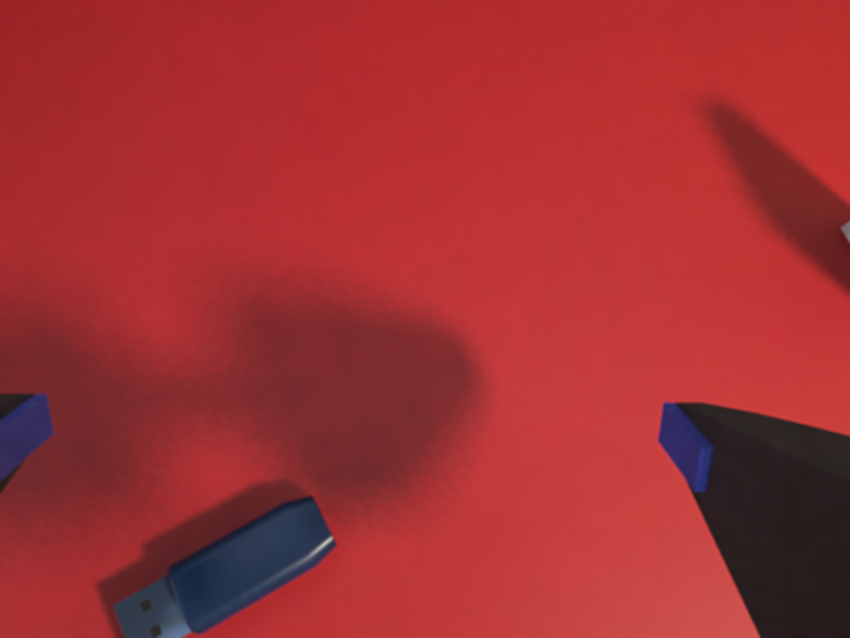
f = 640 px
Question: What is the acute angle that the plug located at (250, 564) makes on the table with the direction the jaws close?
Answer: Around 31°.

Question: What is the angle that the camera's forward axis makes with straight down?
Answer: Around 23°.

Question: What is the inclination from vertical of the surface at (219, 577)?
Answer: Around 90°.

